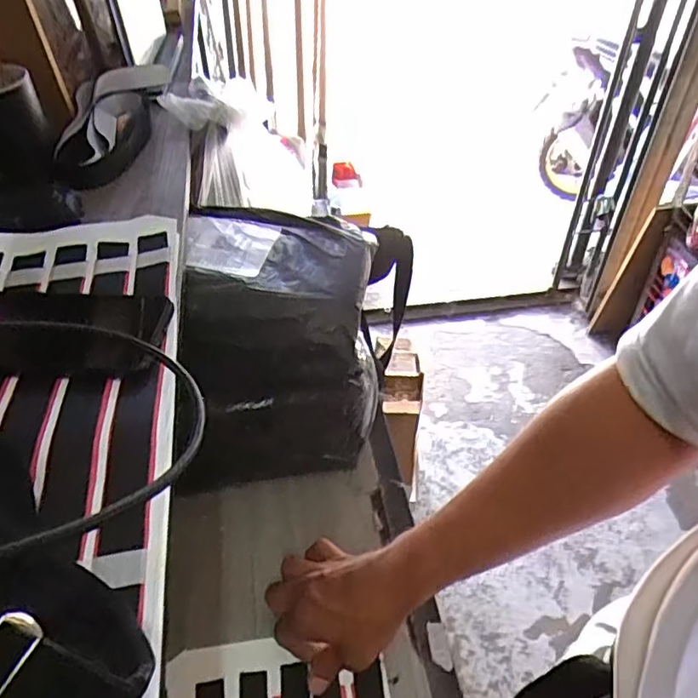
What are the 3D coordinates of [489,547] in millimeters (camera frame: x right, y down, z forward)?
(106, 150, 452)

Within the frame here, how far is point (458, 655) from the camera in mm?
1323

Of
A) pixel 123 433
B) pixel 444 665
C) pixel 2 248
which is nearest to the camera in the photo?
pixel 123 433

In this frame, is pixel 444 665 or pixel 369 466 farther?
pixel 369 466

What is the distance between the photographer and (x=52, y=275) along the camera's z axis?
48.9cm

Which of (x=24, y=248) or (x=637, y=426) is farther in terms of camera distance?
(x=24, y=248)

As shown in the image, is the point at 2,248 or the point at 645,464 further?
the point at 2,248

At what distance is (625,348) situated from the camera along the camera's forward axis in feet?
1.305

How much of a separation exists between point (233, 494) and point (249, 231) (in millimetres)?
287

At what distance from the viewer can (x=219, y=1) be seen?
4.541 ft

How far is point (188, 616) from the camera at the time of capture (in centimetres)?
57.1

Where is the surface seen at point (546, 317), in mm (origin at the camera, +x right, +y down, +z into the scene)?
(687, -111, 2075)

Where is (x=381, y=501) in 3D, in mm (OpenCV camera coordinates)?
(37, 173, 677)

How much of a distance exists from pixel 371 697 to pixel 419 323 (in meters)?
1.622

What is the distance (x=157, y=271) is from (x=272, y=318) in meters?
0.104

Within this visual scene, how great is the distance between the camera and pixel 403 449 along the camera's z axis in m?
1.296

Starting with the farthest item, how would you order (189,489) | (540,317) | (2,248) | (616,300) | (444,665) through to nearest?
(540,317) > (616,300) > (189,489) > (444,665) > (2,248)

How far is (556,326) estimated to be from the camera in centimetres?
206.8

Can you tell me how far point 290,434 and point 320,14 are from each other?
1.134 metres

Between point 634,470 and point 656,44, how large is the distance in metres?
1.650

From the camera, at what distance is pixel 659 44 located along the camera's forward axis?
5.370ft

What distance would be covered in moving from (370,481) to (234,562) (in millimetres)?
178

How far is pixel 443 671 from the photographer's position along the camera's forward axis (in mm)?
566
